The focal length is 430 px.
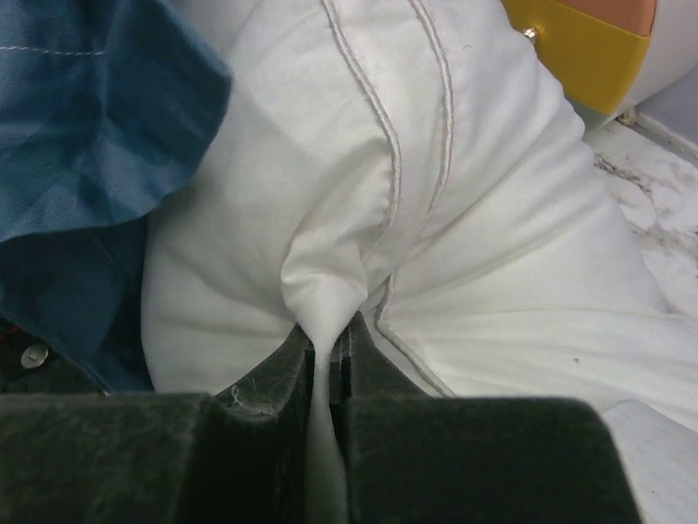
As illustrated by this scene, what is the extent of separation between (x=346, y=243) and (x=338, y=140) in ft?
0.113

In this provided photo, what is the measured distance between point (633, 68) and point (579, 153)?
0.282 m

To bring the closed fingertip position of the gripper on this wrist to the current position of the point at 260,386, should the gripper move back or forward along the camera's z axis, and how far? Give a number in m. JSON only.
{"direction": "back", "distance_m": 0.068}

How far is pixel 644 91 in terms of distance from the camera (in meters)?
0.458

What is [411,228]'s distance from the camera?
153 millimetres

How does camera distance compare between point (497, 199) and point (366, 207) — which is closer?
point (366, 207)

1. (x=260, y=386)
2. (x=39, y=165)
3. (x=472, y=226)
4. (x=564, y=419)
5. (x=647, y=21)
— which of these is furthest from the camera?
(x=647, y=21)

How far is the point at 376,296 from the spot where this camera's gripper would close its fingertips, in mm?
20

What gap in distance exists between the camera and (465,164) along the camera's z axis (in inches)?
6.38

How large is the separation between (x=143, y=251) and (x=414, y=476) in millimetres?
171

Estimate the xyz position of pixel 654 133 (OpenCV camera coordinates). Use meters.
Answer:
(0.394, -0.169, 0.550)

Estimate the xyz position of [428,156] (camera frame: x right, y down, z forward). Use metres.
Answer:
(0.027, -0.038, 0.152)

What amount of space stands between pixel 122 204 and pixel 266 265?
4.9cm

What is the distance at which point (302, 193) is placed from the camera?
0.138 meters

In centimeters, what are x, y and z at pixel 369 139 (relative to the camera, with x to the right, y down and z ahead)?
(0.6, -4.1, 14.1)

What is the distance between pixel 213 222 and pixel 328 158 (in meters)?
0.047

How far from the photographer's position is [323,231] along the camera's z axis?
5.33 inches

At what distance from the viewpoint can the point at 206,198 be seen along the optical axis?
15.1 cm

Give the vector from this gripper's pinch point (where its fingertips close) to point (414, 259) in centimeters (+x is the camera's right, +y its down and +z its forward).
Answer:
(3.1, -2.0, 1.4)

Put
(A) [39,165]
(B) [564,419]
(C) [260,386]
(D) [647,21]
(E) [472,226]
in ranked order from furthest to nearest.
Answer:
1. (D) [647,21]
2. (E) [472,226]
3. (A) [39,165]
4. (C) [260,386]
5. (B) [564,419]

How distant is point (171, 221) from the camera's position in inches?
6.48

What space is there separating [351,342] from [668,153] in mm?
596

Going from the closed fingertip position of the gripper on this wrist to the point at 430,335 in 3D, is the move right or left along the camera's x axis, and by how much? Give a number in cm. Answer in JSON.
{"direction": "right", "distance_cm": 3.7}

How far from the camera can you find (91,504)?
0.096 feet

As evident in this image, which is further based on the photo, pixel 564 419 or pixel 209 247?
pixel 209 247

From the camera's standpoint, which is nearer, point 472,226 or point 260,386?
point 260,386

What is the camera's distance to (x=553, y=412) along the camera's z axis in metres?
0.034
